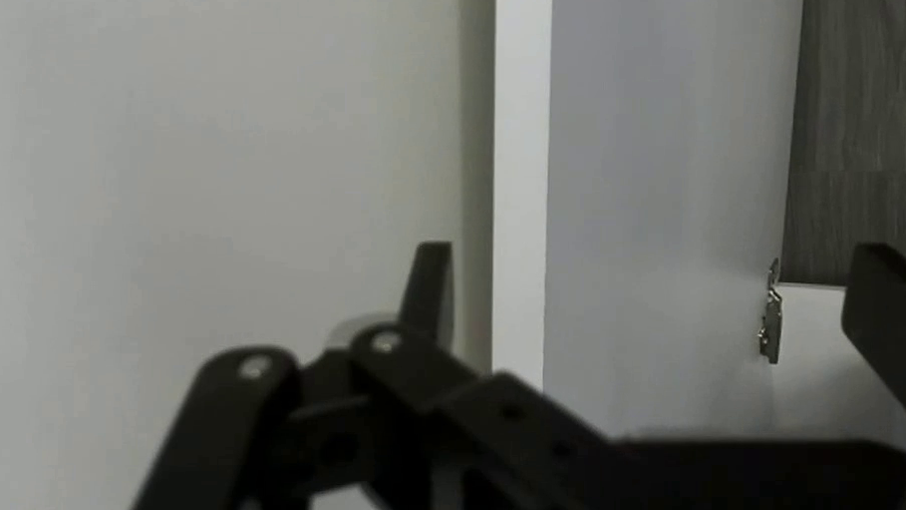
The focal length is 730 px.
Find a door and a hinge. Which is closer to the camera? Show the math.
Door: at (520, 127), depth: about 22.4 cm
Hinge: at (771, 314), depth: about 85.7 cm
Compare the depths: 22.4 < 85.7
Answer: door
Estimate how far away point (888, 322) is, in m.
0.14
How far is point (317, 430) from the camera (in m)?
0.11
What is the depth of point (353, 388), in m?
0.11
